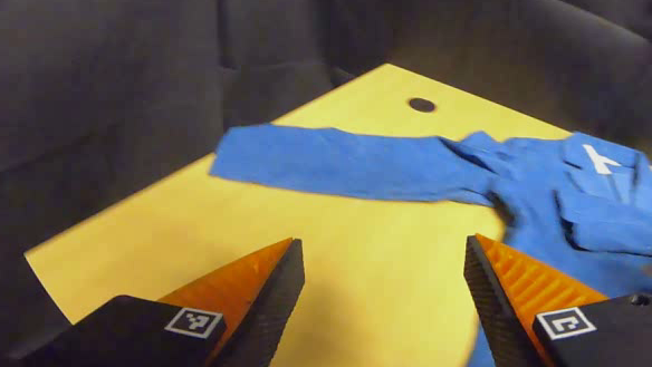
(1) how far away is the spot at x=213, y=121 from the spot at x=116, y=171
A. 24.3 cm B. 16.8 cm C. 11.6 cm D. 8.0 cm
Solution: A
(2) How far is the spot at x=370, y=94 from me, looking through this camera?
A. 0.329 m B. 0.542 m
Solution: B
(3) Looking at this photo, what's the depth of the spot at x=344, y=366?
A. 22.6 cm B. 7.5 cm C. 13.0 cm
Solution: A
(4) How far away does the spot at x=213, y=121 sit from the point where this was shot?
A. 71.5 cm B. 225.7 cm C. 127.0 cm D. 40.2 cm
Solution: A
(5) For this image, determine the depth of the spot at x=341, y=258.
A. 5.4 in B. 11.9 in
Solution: B
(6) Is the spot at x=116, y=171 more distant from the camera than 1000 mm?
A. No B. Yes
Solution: A
